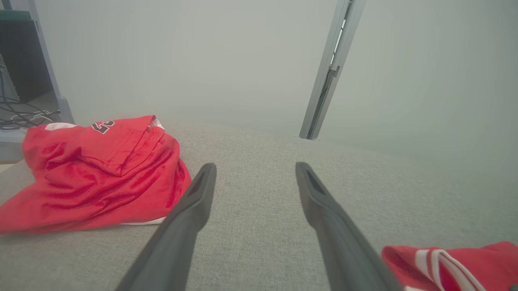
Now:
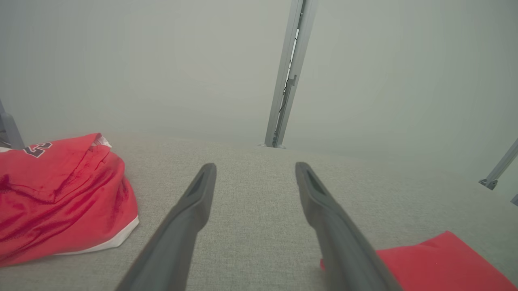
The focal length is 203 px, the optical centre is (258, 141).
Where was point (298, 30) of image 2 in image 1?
[344, 20]
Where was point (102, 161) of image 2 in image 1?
[159, 141]
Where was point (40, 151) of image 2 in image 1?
[105, 128]
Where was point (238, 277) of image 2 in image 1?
[291, 263]
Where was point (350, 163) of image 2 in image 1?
[397, 161]
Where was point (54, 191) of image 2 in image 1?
[120, 166]
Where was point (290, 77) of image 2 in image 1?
[333, 68]
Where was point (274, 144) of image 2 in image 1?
[309, 136]
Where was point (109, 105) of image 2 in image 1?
[154, 91]
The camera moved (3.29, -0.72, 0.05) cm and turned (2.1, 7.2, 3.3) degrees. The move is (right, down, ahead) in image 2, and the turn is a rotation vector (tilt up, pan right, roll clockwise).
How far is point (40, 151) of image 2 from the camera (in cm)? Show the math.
Match in image 1: (105, 128)
Lens distortion: too large to triangulate
Depth: about 23.2 cm
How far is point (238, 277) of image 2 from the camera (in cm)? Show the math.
Match in image 1: (291, 263)
Lens distortion: small
Without the rotation = (291, 263) rotated by (-2.1, -7.2, -3.3) degrees = (273, 270)
Shift in x = 273 - 238 = 35 px
Pixels from centre = 273 - 258 = 15 px
Depth = (focal length * move right - pixels from centre * move ahead) / shift = (203 * 3.29 - 15 * 0.05) / 35 = (667.87 - 0.75) / 35 = 667.12 / 35 = 19.1 cm
